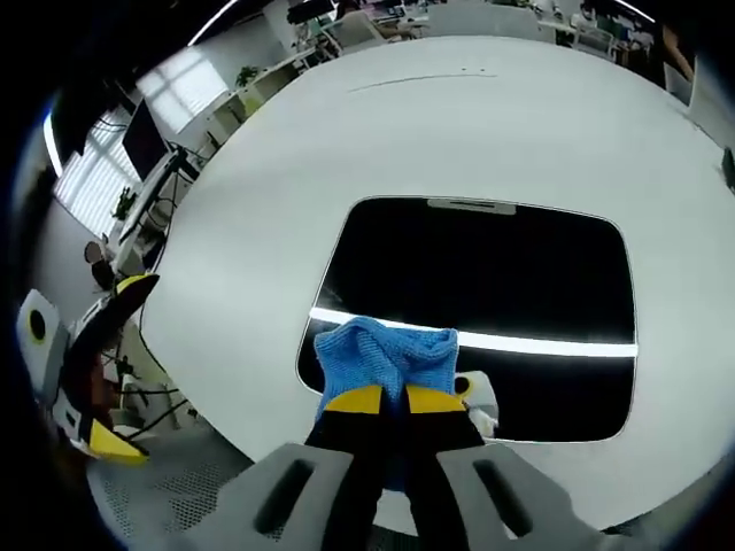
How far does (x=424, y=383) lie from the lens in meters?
0.107

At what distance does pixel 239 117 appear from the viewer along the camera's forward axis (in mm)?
3133

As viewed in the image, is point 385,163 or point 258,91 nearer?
point 385,163

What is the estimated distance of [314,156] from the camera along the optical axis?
10.88 inches

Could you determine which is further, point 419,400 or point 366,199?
point 366,199

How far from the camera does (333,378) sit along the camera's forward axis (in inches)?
4.72

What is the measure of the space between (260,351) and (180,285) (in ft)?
0.736

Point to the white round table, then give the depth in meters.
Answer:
[459, 126], 0.223 meters

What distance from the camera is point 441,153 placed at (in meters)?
0.209

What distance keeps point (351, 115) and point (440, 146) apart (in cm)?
18.2

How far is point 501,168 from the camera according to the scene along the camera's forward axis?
7.12 inches

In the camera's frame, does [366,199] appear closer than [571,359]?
No

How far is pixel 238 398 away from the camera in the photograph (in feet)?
0.532

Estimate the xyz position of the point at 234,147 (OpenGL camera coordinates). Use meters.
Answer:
(-0.367, 0.332, -0.457)

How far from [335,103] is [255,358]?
0.433 m

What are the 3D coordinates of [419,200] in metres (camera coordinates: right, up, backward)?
(0.031, 0.064, -0.185)

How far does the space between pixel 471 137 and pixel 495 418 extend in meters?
0.251

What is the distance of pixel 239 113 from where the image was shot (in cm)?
302.0
